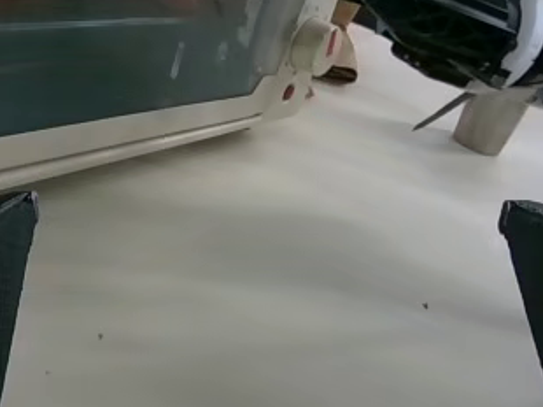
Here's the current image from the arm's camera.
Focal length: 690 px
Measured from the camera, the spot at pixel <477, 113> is 60.0 centimeters away.
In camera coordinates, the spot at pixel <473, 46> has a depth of 32.8 centimeters.
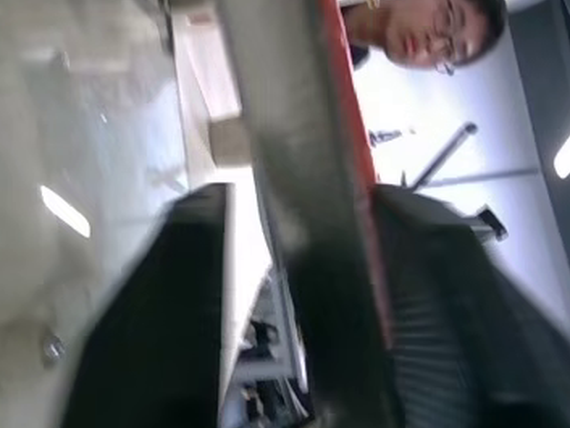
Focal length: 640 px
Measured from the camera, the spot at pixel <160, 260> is 7.3 centimeters away.
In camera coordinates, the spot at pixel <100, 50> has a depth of 22.8 centimeters.
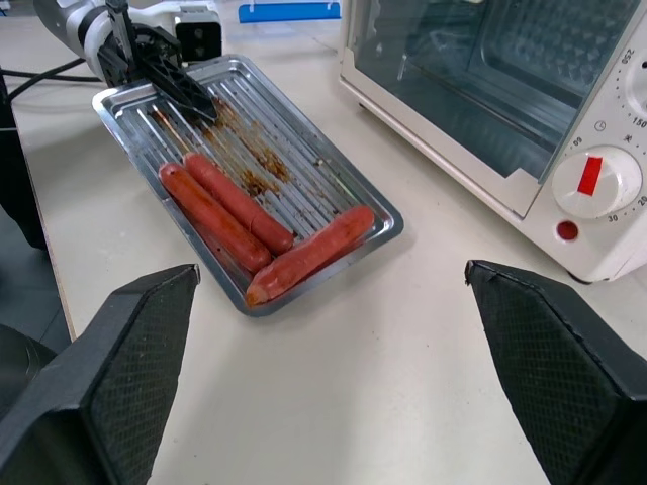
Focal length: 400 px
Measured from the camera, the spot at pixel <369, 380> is 22.4 centimeters away.
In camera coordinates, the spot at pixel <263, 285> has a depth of 23.8 centimeters.
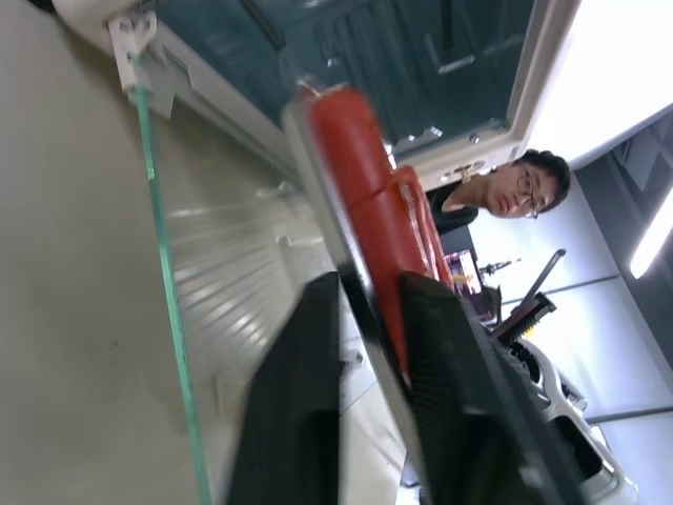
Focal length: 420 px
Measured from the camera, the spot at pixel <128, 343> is 13.1 centimeters away.
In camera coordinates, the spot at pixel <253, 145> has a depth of 24.8 centimeters.
